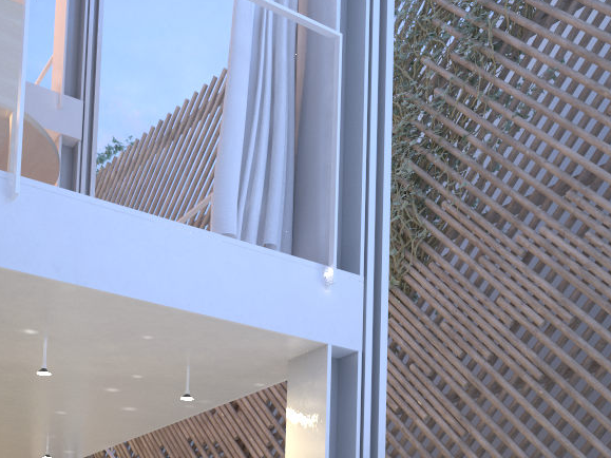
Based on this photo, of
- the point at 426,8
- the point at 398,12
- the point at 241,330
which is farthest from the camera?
the point at 398,12

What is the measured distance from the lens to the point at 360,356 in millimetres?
1874

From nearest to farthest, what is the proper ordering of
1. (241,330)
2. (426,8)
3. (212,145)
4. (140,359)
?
1. (241,330)
2. (140,359)
3. (426,8)
4. (212,145)

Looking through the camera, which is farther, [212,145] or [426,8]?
[212,145]

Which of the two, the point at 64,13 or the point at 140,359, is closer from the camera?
the point at 140,359

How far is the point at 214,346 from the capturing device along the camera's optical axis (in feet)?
6.11

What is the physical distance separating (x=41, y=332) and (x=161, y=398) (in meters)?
0.55

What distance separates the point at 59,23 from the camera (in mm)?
4060

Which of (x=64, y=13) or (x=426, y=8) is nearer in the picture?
(x=64, y=13)

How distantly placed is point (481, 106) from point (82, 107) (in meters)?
1.76

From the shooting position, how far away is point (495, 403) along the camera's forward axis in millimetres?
3668

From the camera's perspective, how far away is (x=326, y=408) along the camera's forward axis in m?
1.78

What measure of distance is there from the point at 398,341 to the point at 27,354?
253 centimetres

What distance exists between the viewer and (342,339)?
186cm

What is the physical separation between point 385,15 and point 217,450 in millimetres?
3486

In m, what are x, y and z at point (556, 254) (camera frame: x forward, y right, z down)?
(3.70, 1.00, 0.11)

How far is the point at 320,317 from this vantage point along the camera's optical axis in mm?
1844

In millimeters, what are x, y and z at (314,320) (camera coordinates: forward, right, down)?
(1834, 21, 180)

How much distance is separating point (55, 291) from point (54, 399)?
0.83m

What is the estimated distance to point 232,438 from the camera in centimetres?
501

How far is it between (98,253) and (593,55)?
9.26 feet

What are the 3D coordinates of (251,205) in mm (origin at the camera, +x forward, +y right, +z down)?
(1977, -115, -44)

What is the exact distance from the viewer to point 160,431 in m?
5.63
